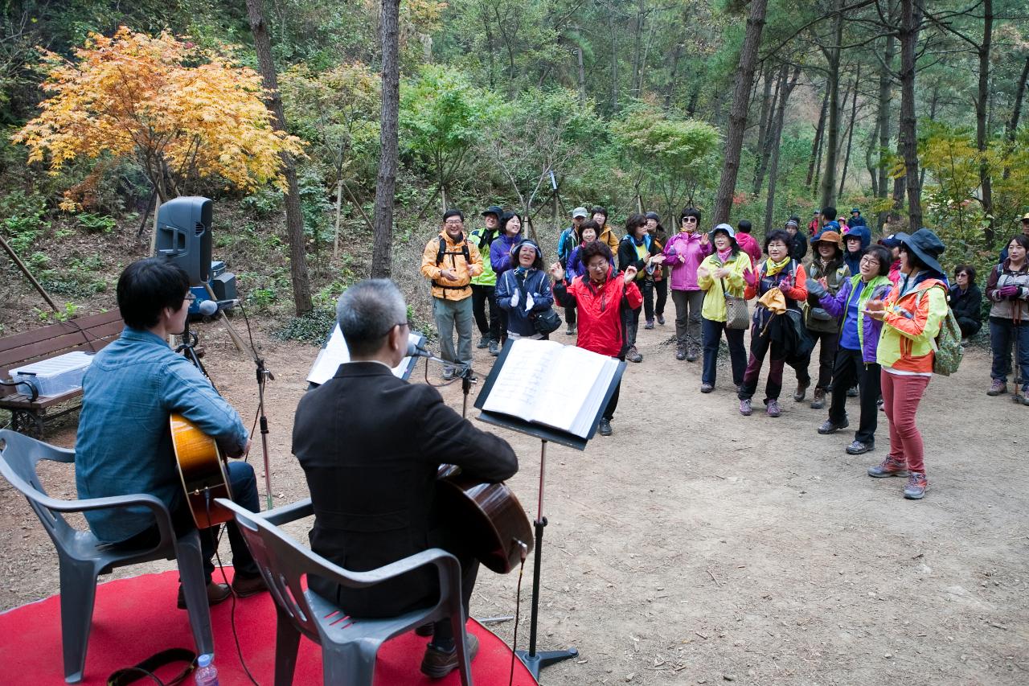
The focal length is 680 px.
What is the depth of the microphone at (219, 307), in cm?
371.5
